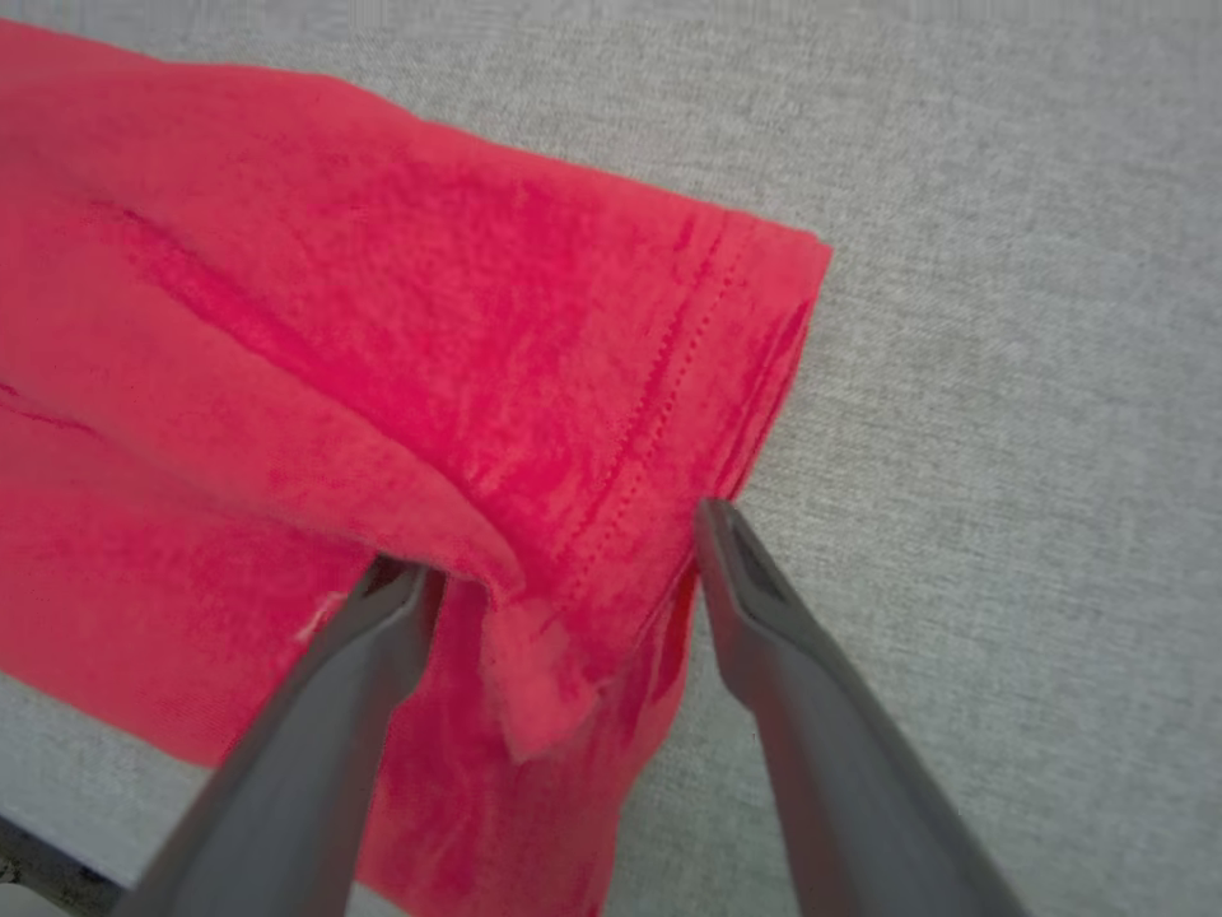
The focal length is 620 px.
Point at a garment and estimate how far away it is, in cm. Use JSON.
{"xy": [203, 335], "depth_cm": 13.0}
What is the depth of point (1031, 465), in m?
0.113
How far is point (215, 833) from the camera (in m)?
0.054
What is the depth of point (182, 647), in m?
0.130
